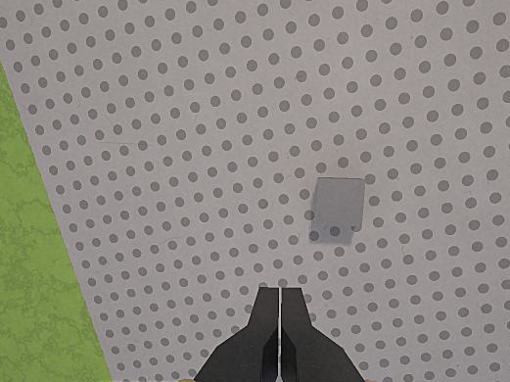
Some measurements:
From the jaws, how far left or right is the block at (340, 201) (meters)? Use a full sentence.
For the fingers to line up with the block at (340, 201), the hand should shift 0.035m right.
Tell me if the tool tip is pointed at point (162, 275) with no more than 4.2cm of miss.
No.
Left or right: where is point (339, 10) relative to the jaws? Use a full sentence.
To center on point (339, 10), the arm must translate right.
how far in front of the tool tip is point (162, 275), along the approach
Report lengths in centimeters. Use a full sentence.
The forward distance from the fingertips along the gripper's axis to point (162, 275) is 11.8cm.
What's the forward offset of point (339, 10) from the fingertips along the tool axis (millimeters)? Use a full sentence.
The forward distance from the fingertips along the gripper's axis to point (339, 10) is 134mm.
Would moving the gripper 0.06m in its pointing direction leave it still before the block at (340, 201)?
Yes.
